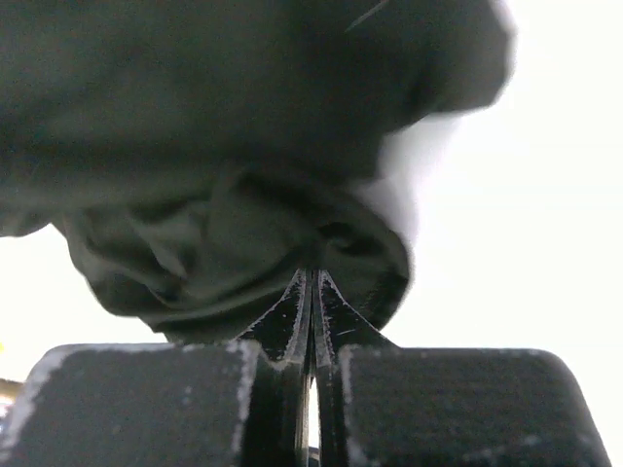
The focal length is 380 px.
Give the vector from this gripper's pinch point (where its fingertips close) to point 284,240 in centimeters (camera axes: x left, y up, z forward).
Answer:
(1.2, 1.2, 2.9)

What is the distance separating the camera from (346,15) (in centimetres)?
13.5

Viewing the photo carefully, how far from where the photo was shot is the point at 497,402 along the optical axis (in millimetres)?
32

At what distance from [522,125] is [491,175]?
20mm

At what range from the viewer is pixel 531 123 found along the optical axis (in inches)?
5.14

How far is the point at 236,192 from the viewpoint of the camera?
17.8cm

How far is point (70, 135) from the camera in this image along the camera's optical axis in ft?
0.66

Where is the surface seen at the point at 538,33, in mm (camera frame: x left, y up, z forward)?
(-73, 63, 121)

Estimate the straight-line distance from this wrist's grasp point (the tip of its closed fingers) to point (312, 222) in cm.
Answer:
3.2

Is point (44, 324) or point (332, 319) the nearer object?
point (332, 319)

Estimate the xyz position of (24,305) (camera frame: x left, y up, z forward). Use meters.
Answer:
(0.277, -0.073, 0.363)

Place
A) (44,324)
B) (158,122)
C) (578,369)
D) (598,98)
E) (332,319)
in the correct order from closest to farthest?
(332,319)
(598,98)
(578,369)
(158,122)
(44,324)

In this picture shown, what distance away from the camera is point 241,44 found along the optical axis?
151 mm

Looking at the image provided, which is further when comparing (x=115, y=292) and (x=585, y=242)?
(x=115, y=292)

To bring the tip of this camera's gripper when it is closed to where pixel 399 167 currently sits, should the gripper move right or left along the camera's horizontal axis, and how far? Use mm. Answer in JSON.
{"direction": "right", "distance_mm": 37}

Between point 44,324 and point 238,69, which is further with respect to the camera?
point 44,324

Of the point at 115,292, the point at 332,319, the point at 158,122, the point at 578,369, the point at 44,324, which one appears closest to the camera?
the point at 332,319

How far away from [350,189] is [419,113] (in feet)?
0.14

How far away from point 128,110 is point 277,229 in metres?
0.09

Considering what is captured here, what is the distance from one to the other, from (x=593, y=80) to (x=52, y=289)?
391 millimetres

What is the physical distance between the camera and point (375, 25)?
0.440 feet

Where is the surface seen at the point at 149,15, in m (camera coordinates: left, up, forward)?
(0.069, 0.092, 0.161)

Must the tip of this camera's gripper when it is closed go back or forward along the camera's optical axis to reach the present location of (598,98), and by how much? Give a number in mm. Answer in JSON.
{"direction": "back", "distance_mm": 30}

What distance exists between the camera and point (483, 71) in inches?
5.19

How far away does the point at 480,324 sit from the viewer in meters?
0.17

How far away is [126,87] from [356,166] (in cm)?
11.7

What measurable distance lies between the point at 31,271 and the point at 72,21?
0.25 m
